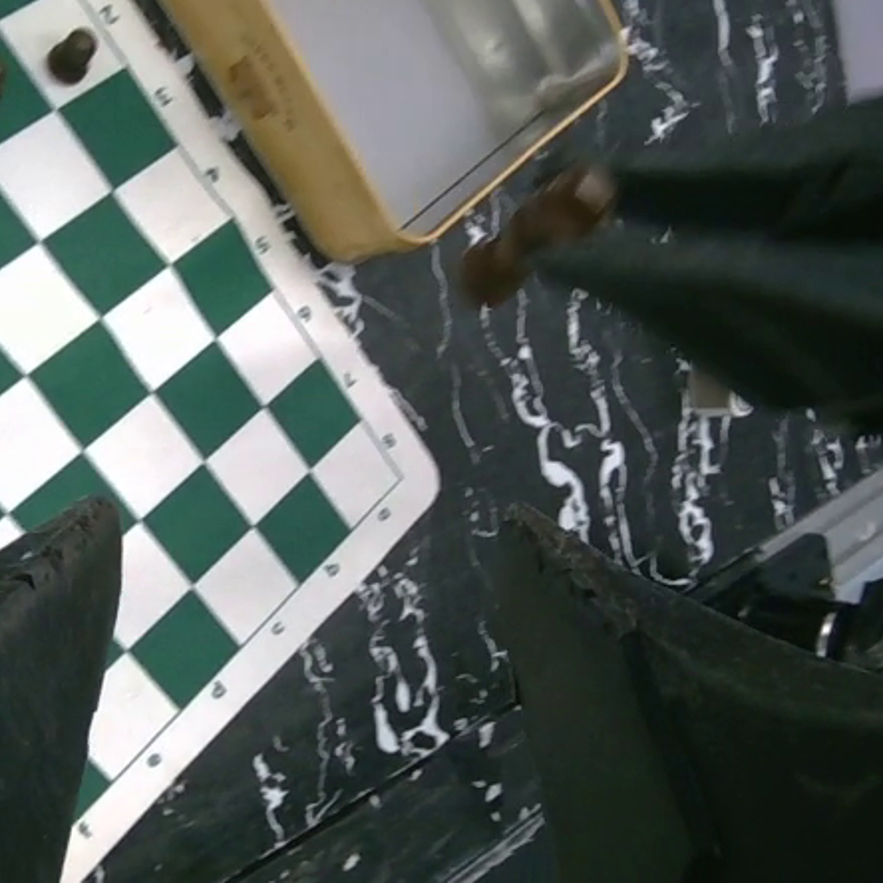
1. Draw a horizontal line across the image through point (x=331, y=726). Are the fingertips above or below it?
above
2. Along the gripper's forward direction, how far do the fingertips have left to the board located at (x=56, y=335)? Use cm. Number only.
15.3
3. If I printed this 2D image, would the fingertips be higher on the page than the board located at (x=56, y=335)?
no
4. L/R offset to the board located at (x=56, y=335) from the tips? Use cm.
9.9 to the left
